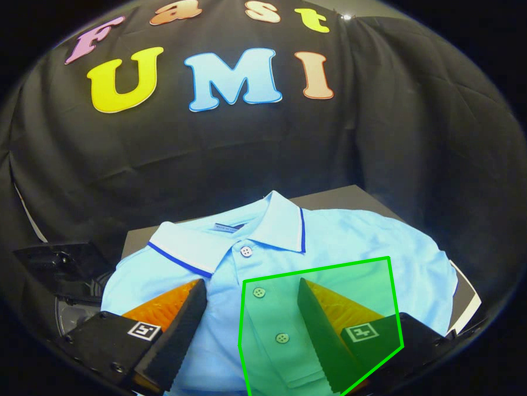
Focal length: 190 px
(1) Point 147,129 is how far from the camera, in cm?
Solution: 57.0
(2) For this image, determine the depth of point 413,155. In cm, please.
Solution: 59.4
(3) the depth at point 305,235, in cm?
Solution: 18.1
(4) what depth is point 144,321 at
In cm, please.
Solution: 6.5
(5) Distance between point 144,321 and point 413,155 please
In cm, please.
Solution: 90.9
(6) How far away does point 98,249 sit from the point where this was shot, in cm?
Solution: 62.3
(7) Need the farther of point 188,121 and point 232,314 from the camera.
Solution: point 188,121
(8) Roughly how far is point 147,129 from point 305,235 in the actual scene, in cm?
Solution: 69.0
